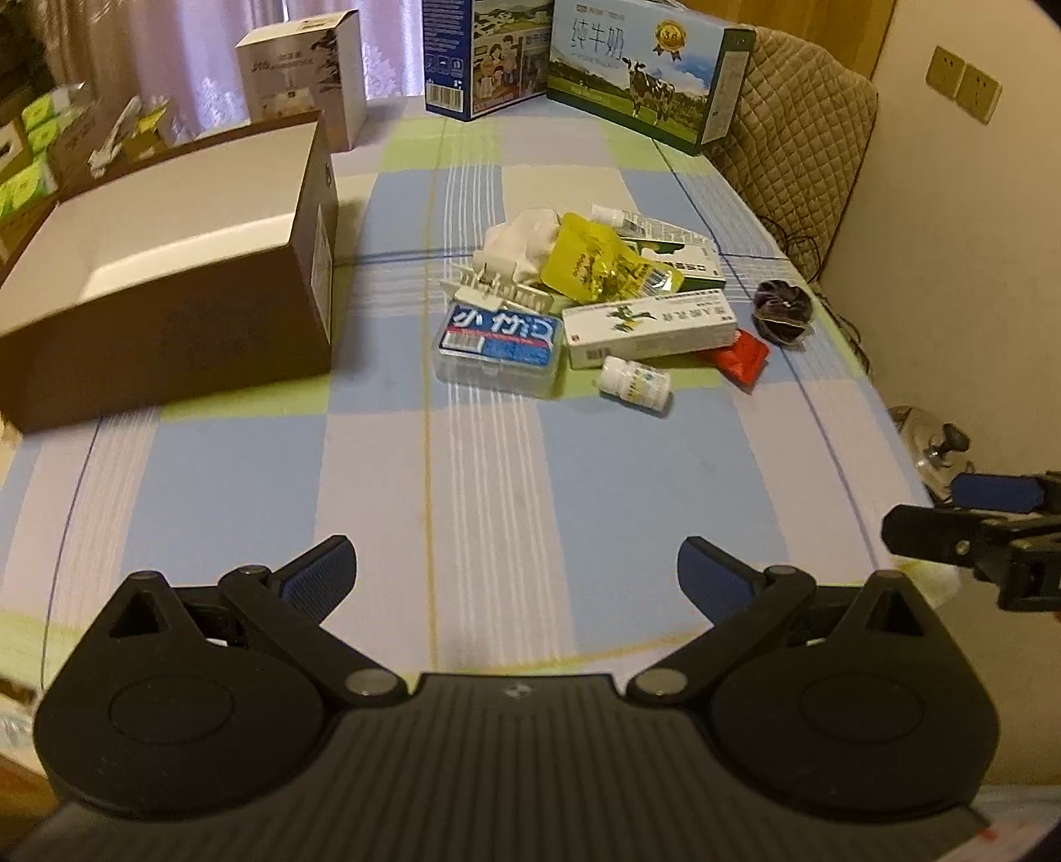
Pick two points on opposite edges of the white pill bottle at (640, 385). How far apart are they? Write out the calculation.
Physical size ≈ 4.7 cm
Edges: (601, 371), (669, 395)
Size in the image = √((669 - 601)² + (395 - 371)²) = 72 px
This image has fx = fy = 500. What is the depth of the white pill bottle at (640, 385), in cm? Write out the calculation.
Distance = focal length · physical size / size in the image = 500 · 4.7 / 72 = 32.6 cm
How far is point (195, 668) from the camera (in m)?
0.05
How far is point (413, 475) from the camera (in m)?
0.29
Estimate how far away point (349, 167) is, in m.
0.51
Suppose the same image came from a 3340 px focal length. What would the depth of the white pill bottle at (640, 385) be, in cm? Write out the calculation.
Distance = focal length · physical size / size in the image = 3340 · 4.7 / 72 = 218.0 cm
